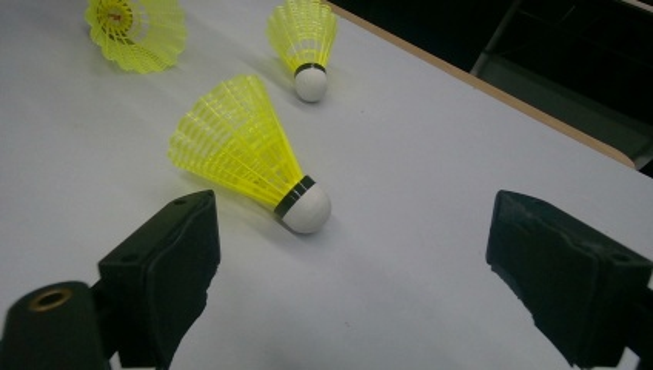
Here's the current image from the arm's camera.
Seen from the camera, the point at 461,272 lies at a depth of 19 cm.
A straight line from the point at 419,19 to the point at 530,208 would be 176 cm long.
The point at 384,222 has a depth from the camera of 20 cm.
